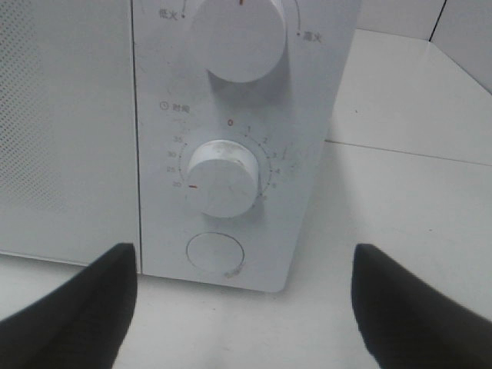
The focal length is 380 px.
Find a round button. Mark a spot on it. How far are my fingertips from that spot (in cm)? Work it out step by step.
Where the fingertips would meet: pixel (246, 269), depth ≈ 12.0 cm
Round button: pixel (216, 254), depth ≈ 23.9 cm
Ahead = object depth - fingertip depth = 23.9 - 12.0 = 11.9 cm
Right of the fingertips ≈ -1.9 cm
Down from the fingertips ≈ 2.2 cm
Distance = sqrt(ahead^2 + right^2 + down^2) = sqrt(11.9^2 + (-1.9)^2 + 2.2^2) = 12.2 cm
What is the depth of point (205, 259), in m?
0.242
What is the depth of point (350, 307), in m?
0.275
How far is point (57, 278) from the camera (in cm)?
26.1
